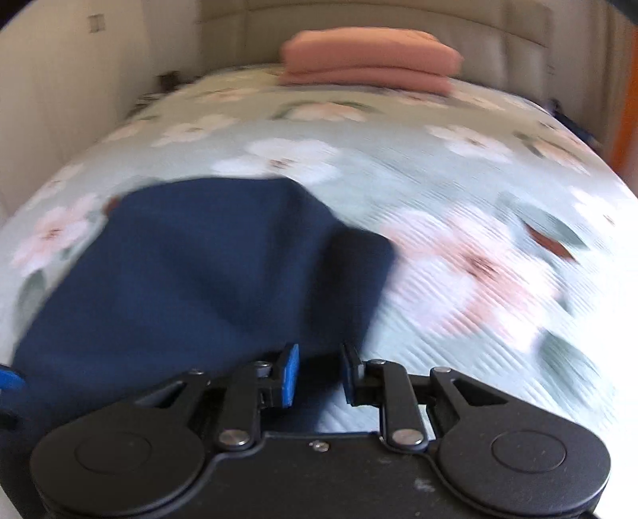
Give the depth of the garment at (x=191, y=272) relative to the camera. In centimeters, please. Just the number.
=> 15.5
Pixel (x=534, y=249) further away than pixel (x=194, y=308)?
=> Yes
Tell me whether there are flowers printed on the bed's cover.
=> Yes, the bed's cover has flowers printed on it.
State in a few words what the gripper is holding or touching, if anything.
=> Dark navy fabric
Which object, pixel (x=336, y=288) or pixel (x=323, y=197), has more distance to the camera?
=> pixel (x=323, y=197)
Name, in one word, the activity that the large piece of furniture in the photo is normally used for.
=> Sleeping
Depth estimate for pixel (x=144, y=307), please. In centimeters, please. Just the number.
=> 13.7
